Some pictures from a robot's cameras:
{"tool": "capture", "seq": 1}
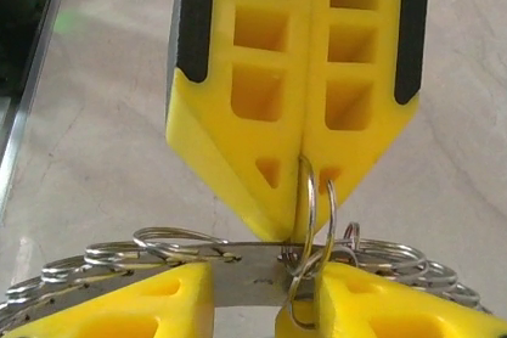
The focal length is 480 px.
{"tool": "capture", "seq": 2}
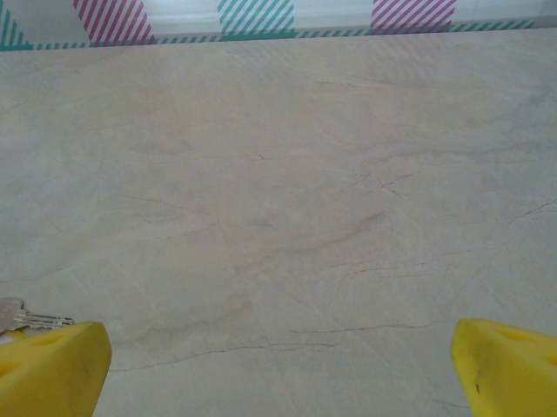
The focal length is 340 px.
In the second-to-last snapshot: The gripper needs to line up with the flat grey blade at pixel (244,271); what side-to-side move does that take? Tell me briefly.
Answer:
It comes to 0.4 centimeters to the left.
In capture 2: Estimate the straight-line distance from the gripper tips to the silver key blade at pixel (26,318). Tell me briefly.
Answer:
The fingertips are 16.2 centimeters from the silver key blade at pixel (26,318).
